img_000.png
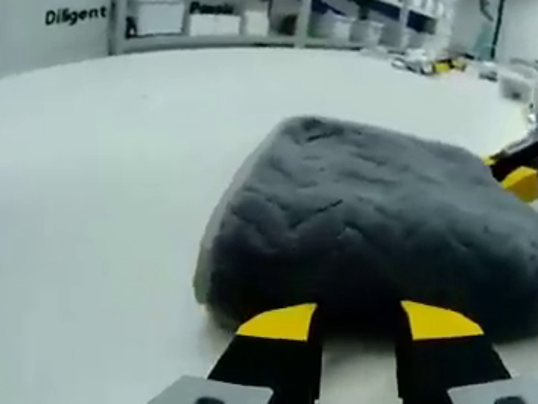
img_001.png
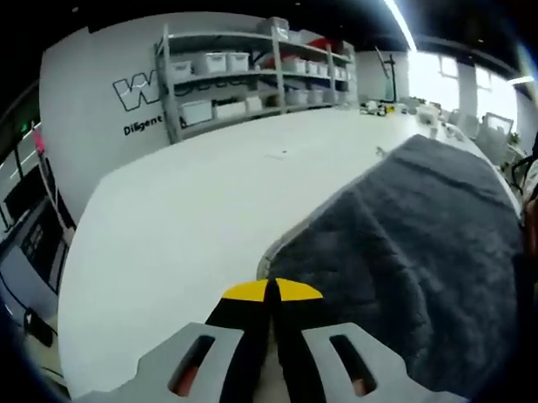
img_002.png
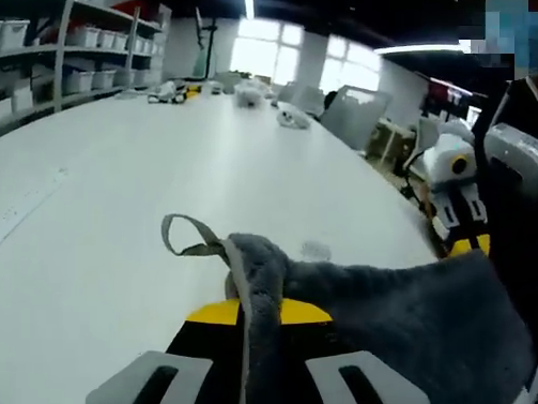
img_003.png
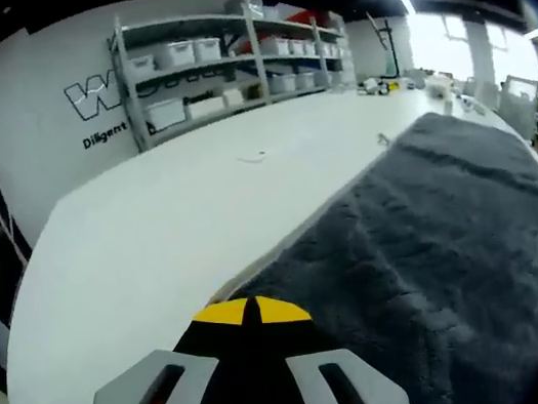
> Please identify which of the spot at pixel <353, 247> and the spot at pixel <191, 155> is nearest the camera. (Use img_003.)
The spot at pixel <353, 247>.
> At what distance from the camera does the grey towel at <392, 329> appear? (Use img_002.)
127 millimeters.
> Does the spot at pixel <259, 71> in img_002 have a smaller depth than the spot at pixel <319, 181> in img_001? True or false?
False.
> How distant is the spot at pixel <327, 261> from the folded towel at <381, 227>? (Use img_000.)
29 millimeters.
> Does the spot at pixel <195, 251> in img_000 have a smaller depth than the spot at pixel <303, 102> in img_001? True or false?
True.
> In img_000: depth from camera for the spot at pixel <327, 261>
131 millimeters.
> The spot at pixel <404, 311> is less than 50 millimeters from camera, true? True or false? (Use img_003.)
False.
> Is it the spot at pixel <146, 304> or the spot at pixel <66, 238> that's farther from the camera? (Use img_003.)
The spot at pixel <66, 238>.
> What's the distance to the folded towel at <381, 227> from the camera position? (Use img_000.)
136 millimeters.
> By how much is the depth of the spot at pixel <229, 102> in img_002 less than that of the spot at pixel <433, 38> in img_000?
2915 millimeters.
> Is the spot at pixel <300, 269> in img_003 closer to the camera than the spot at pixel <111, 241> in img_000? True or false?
True.
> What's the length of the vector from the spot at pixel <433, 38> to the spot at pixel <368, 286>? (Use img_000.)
5307 millimeters.
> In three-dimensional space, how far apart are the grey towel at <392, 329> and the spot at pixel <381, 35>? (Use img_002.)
6038 millimeters.
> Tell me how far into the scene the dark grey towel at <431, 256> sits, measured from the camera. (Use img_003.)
116 millimeters.
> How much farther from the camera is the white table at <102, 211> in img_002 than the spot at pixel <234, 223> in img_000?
63 millimeters.
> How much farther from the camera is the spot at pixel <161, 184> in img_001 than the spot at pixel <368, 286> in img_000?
208 millimeters.
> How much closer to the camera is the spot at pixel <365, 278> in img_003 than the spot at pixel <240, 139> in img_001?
447 millimeters.
